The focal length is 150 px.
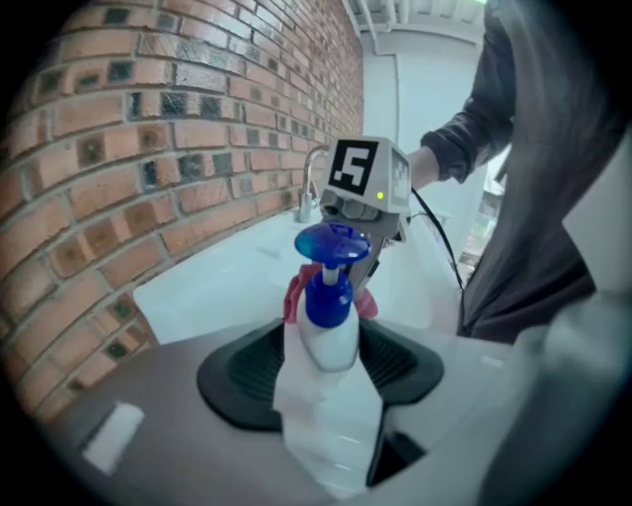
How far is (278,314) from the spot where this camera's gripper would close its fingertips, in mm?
150

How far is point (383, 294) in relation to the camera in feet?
0.953

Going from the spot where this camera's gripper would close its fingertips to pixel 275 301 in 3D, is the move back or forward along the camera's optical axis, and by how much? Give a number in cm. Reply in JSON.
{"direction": "forward", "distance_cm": 14.1}

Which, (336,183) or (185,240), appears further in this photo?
(185,240)

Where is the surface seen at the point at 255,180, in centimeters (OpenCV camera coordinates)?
(-16.7, -18.9, 36.2)

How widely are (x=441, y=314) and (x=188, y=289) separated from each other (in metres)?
0.482

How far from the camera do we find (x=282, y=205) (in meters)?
0.499

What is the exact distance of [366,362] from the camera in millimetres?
74

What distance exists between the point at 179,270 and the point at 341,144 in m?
0.337

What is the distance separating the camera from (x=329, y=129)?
2.157 ft

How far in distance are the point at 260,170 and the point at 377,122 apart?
1.643 meters

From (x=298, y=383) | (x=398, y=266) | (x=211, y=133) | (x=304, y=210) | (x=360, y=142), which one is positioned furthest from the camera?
(x=304, y=210)

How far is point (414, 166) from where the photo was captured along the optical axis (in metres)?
0.179

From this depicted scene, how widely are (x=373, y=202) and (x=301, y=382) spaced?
0.697 ft

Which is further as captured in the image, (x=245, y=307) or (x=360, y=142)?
(x=245, y=307)

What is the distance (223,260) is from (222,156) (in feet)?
0.744

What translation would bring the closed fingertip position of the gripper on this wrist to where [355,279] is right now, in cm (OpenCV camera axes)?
(3.5, -2.1, 5.2)

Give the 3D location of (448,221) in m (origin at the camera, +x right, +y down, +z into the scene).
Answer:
(1.555, -0.340, 1.411)

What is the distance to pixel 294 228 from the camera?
47.6cm

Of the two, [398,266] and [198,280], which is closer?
[198,280]

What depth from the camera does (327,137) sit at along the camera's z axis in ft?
2.173

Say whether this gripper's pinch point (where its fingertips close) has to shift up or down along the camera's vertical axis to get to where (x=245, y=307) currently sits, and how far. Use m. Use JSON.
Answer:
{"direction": "down", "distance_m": 0.045}

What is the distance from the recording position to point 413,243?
17.31 inches

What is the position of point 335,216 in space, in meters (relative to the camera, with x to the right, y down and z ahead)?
(0.021, -0.040, 0.175)

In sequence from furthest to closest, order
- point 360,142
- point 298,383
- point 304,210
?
point 304,210, point 298,383, point 360,142

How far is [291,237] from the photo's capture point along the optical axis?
431mm

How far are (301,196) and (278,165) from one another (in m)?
0.124
